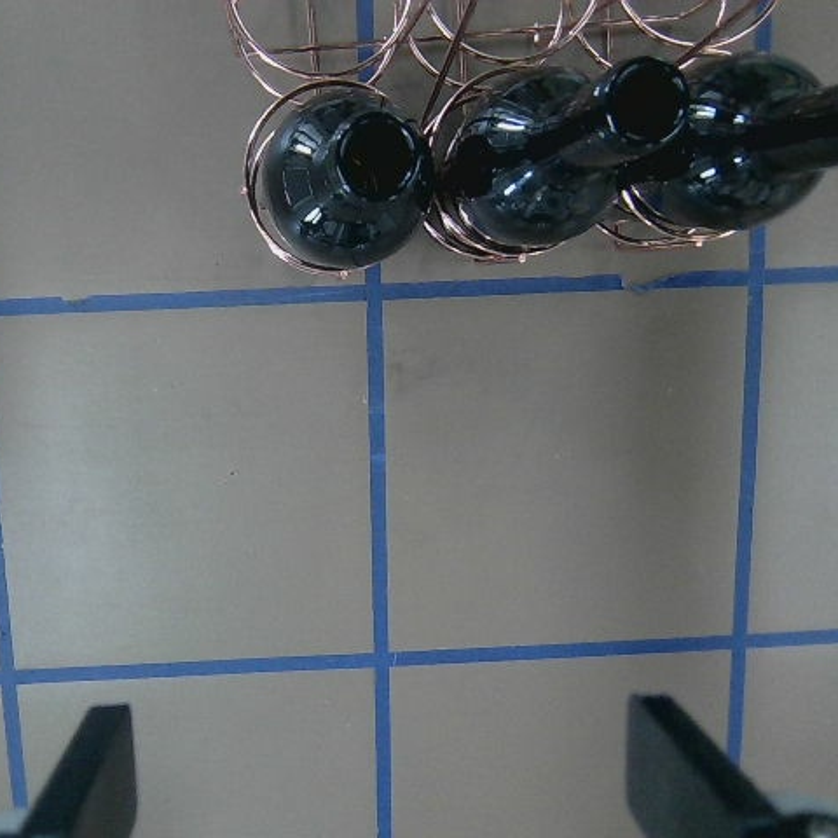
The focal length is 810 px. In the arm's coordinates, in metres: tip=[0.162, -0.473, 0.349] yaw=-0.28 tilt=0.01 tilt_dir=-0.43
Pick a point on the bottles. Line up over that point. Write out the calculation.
Bottles: at (336, 166)
Where the gripper would land: (328, 458)
Gap right in the image: about -0.004 m
Gap up in the image: about 0.125 m
Image right, in the arm's axes = (cos(yaw), sin(yaw)) = (cos(-0.28), sin(-0.28)) = (0.961, -0.276)
Image up, in the arm's axes = (-sin(yaw), cos(yaw)) = (0.276, 0.961)
Move = gap right * image right + gap up * image up = -0.004 * (0.961, -0.276) + 0.125 * (0.276, 0.961) = (0.031, 0.121) m
New position = tip + move = (0.162, -0.473) + (0.031, 0.121) = (0.193, -0.352) m
Length of the move = sqrt(0.031^2 + 0.121^2) = 0.125 m
Already lined up (within 0.02 m)? 0.125 >= 0.02, so no
